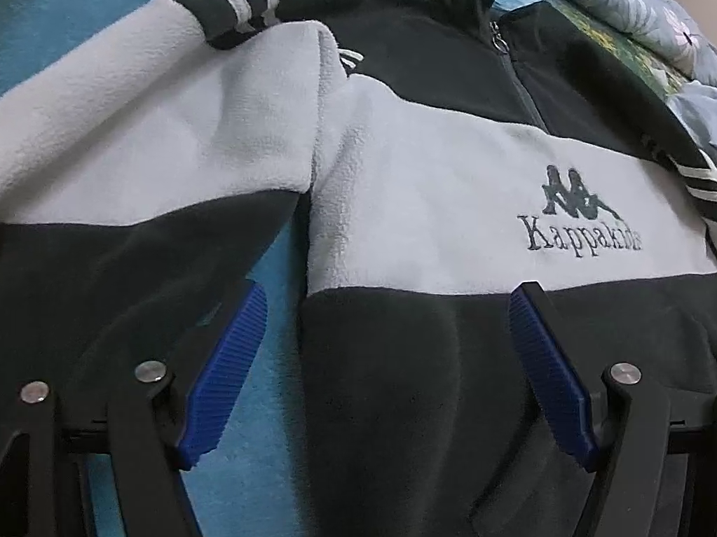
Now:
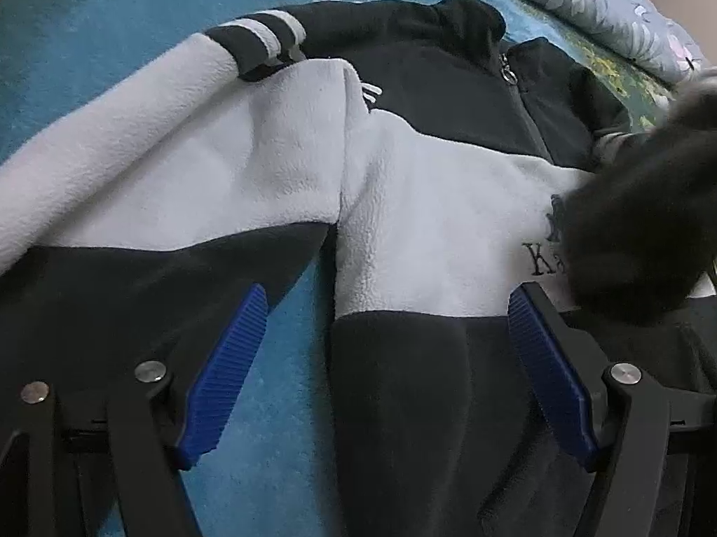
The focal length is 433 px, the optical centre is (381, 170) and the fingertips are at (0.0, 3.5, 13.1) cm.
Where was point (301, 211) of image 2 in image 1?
[269, 178]
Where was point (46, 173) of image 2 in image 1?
out of view
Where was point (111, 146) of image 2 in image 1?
[65, 113]
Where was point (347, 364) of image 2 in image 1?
[320, 346]
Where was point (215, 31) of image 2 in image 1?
out of view
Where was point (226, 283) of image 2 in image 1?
[190, 258]
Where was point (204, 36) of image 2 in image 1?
out of view
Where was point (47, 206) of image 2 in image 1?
out of view
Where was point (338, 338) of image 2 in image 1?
[310, 317]
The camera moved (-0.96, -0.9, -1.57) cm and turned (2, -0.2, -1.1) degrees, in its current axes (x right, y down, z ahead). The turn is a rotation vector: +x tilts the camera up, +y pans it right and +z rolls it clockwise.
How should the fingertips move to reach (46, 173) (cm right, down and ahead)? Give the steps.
Same point in image 1: out of view, so can't triangulate
Estimated depth ≈ 11.9 cm
Right of the camera ≈ -11.8 cm
Down from the camera ≈ 0.1 cm
Offset = (right, down, depth) - fingertips = (-11.8, 0.1, 11.9) - (0.0, 3.5, 13.1) = (-11.8, -3.4, -1.2) cm
Between the fingers? no
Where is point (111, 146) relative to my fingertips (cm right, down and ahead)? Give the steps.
Same point in image 1: (65, 113)
Lens distortion: too large to triangulate
Estimated depth ≈ 13.8 cm
Right of the camera ≈ -10.0 cm
Down from the camera ≈ -0.9 cm
Offset = (right, down, depth) - fingertips = (-10.0, -0.9, 13.8) - (0.0, 3.5, 13.1) = (-10.0, -4.4, 0.7) cm
Between the fingers? no
